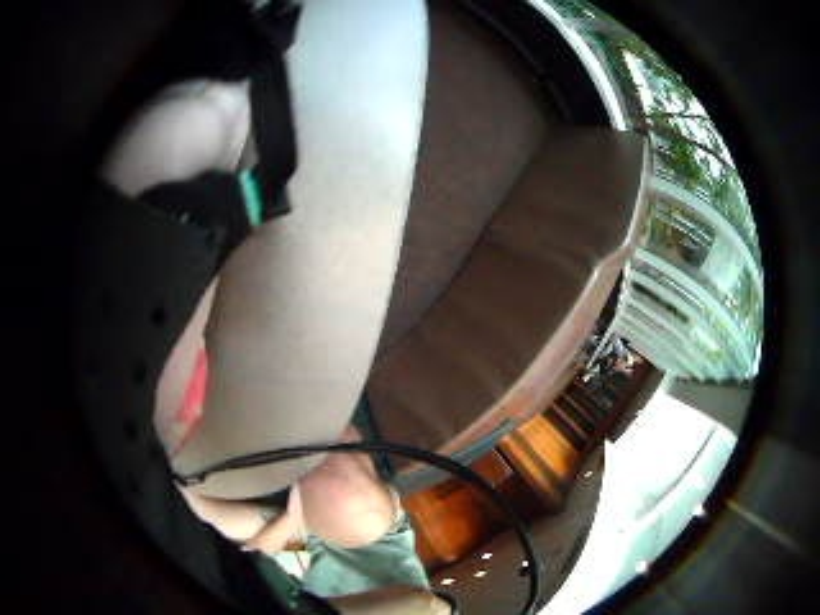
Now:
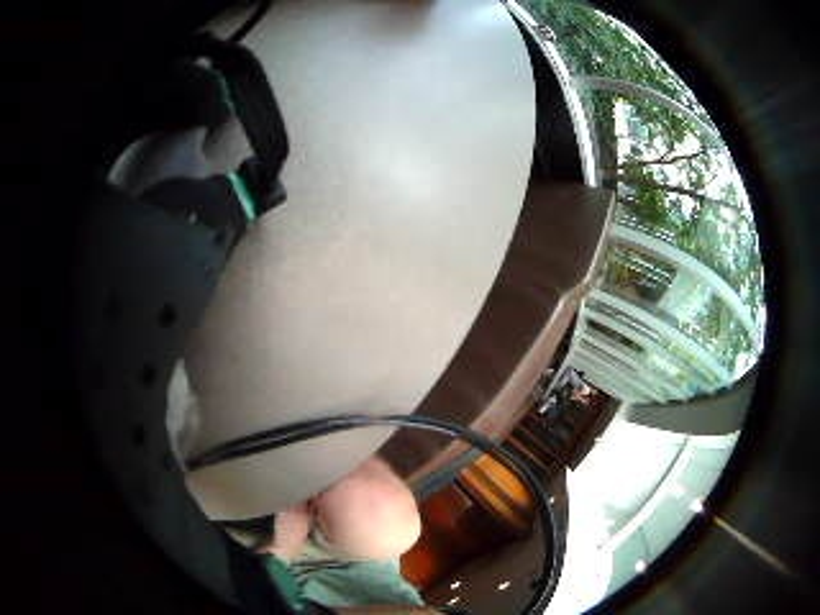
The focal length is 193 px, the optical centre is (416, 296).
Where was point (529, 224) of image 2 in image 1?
[554, 176]
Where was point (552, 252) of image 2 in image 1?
[583, 208]
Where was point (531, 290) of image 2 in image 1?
[560, 257]
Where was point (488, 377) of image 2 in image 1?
[507, 363]
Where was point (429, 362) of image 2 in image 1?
[325, 399]
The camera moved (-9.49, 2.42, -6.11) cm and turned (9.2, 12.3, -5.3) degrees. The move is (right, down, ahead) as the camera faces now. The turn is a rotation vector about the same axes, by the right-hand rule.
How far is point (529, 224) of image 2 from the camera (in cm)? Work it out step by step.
Match in image 1: (554, 176)
Lens distortion: too large to triangulate
Depth: about 76.1 cm
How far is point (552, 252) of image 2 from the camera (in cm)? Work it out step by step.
Match in image 1: (583, 208)
Lens distortion: too large to triangulate
Depth: about 62.2 cm
